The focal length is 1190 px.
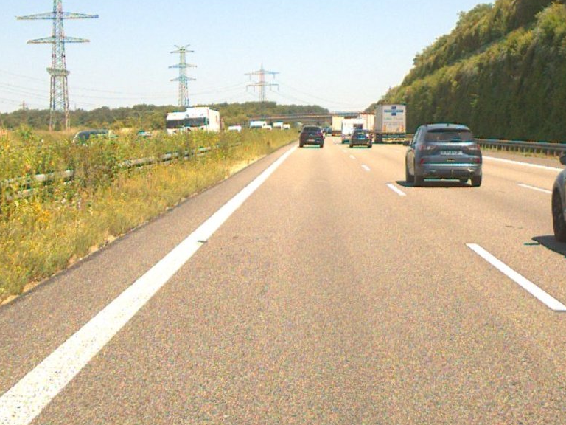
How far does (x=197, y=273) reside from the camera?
12.8 metres

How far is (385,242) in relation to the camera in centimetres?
1613

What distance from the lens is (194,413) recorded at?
6.56 meters

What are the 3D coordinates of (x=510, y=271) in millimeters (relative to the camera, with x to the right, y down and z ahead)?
(2462, 610, 12874)

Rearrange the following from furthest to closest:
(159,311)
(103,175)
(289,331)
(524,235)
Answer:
(103,175) > (524,235) > (159,311) > (289,331)

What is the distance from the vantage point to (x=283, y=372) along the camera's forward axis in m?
7.64

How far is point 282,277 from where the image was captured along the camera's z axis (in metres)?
12.4

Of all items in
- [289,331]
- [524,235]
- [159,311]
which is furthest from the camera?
[524,235]

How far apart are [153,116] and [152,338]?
20436 mm

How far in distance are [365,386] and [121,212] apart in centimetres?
1142

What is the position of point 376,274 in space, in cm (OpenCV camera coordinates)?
(101, 63, 1279)

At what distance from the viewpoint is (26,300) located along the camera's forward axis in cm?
1071

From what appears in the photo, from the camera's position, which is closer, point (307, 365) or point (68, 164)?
point (307, 365)

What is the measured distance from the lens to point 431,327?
9.36 meters

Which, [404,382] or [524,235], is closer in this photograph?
[404,382]

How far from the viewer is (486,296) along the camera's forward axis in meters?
11.0

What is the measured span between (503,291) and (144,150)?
732 inches

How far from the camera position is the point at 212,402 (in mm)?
6836

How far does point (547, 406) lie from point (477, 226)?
41.0 ft

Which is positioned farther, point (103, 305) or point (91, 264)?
point (91, 264)

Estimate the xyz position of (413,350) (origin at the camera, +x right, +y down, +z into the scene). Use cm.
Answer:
(91, 91, 833)

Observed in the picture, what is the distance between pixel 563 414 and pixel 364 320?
3.30 meters

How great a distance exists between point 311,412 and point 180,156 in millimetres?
31525
